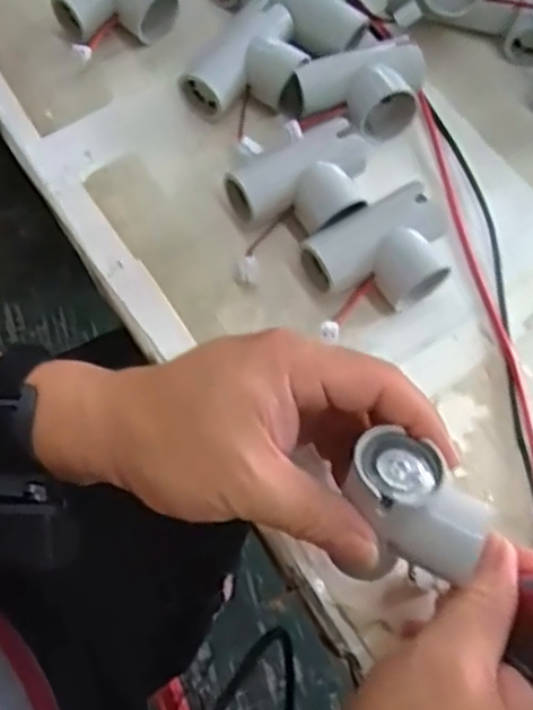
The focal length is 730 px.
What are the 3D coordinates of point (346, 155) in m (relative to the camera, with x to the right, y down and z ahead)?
(0.043, -0.112, 0.408)

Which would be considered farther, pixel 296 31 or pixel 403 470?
pixel 296 31

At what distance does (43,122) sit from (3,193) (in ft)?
2.86

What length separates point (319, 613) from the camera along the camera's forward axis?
0.35 meters

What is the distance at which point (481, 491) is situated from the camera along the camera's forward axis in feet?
1.24

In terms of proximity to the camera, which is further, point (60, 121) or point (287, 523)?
point (60, 121)

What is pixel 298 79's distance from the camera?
1.365 feet

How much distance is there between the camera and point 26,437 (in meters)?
0.30

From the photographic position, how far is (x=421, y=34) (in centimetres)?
45.0

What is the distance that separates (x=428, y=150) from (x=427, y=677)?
0.28m

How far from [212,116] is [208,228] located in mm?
74

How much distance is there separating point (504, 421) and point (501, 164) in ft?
0.50

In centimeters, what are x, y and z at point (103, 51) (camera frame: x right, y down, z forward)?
(-10.2, -19.1, 43.8)

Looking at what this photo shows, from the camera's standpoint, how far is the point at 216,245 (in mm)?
400

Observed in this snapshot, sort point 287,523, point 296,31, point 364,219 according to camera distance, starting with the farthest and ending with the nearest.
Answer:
1. point 296,31
2. point 364,219
3. point 287,523

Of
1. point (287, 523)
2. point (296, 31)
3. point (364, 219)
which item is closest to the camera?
point (287, 523)

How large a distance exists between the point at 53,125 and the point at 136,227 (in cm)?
8.9

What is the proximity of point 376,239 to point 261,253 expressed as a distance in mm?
60

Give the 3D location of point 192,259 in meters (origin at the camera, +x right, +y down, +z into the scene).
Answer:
(-0.042, -0.054, 0.398)

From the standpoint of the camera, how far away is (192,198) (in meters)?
0.41

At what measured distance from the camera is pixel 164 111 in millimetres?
424

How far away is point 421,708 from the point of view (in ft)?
0.90

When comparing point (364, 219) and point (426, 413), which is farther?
point (364, 219)
